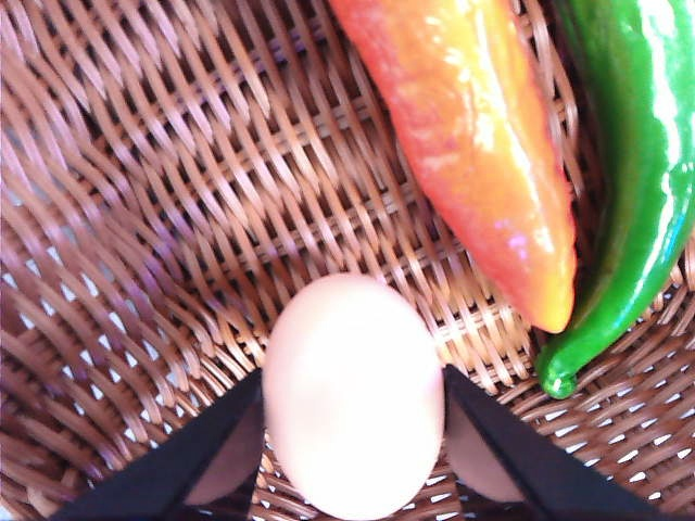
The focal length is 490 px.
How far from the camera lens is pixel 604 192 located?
12.6 cm

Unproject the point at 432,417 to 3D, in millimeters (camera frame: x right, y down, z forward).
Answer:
(15, 33, 104)

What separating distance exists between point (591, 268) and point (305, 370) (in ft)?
0.264

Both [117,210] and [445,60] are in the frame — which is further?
[117,210]

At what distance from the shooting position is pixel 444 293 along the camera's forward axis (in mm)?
143

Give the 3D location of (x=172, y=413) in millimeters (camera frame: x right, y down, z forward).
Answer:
(-49, 40, 128)

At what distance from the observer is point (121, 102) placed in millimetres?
119

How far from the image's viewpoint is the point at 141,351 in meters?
0.123

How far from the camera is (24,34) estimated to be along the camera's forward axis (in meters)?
0.110

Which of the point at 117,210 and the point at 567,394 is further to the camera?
the point at 567,394

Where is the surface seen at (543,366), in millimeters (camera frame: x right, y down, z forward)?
(53, 31, 144)

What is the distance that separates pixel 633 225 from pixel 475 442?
0.062m

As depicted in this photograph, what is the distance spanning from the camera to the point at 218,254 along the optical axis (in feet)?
0.455

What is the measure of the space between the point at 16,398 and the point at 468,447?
0.091 m

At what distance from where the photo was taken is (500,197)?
106mm

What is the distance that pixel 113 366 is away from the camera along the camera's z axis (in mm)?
116

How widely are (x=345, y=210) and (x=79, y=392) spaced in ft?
0.249

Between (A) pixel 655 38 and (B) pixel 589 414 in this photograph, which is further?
(B) pixel 589 414

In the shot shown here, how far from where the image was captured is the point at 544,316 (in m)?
0.129

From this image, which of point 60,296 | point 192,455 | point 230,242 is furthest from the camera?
point 230,242

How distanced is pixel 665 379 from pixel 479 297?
0.057 meters

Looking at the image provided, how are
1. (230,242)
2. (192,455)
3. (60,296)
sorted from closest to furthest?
(192,455) → (60,296) → (230,242)

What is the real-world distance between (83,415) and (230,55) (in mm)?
89
